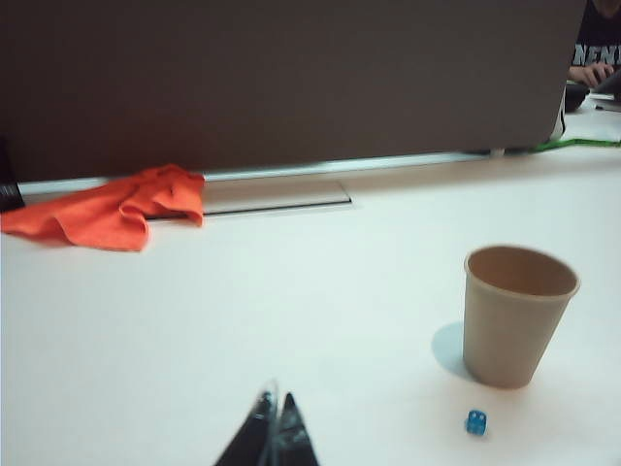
1. How far does the camera sit from the paper cup at [516, 313]? (Unit: cm) Answer in JSON.
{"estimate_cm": 29.6}
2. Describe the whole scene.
A white tabletop holds a brown paper cup with a small blue die in front of it, and a bright orange cloth lies to the left. A large dark panel stretches across the back, with part of a person visible in the top right corner. The tips of a dark gripper show at the bottom edge.
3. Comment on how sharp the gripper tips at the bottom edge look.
The gripper tips look blurry.
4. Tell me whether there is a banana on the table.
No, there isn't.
